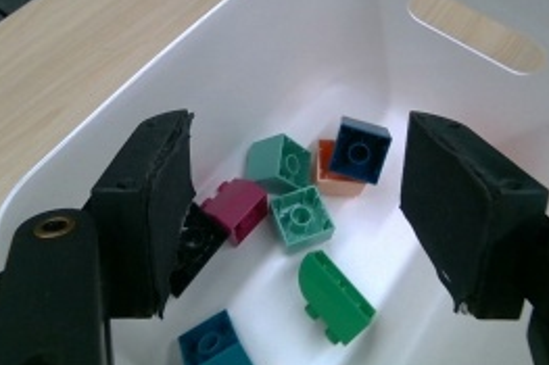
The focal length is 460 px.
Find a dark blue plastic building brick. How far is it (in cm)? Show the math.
Location: (364, 140)
Edge pixels: (351, 175), (369, 124)
Apparent size = √((369 − 351)² + (175 − 124)²) = 54 px
Real size ≈ 3.4 cm
Depth = focal length × real size ÷ apparent size = 460 × 3.4 ÷ 54 = 29.0 cm
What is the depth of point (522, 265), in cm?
7.4
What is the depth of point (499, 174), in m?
0.076
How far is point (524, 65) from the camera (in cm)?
37.9
